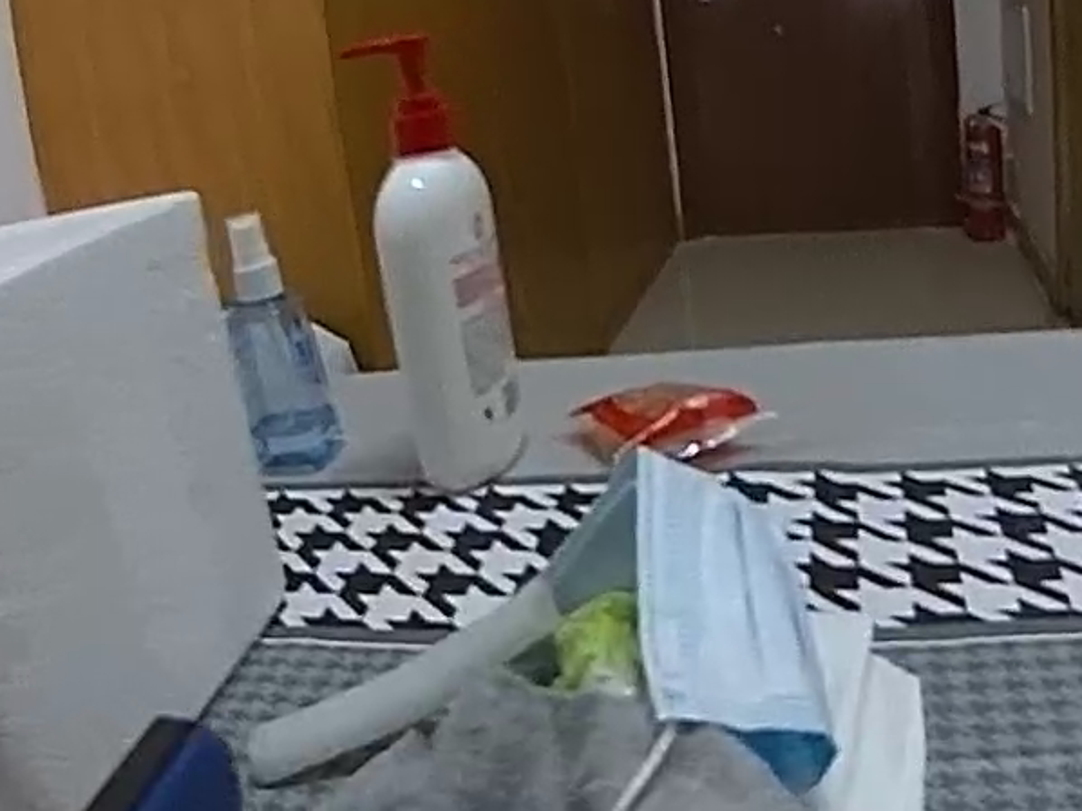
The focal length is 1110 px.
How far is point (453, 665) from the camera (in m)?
0.312
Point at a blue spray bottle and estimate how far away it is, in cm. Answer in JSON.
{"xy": [277, 372], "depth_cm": 52.3}
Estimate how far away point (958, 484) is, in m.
0.449
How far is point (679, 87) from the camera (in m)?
3.898
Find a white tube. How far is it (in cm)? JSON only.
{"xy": [404, 708], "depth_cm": 31.2}
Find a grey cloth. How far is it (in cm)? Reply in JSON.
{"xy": [550, 806], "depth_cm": 26.1}
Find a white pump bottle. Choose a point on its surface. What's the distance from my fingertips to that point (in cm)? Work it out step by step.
Where the fingertips would meet: at (705, 717), depth ≈ 12.9 cm
White pump bottle: at (444, 317), depth ≈ 46.2 cm
Forward = object depth - fingertip depth = 46.2 - 12.9 = 33.3 cm
Right of the fingertips ≈ -10.8 cm
Down from the fingertips ≈ -7.6 cm
Distance = sqrt(forward^2 + right^2 + down^2) = sqrt(33.3^2 + (-10.8)^2 + (-7.6)^2) = 35.8 cm
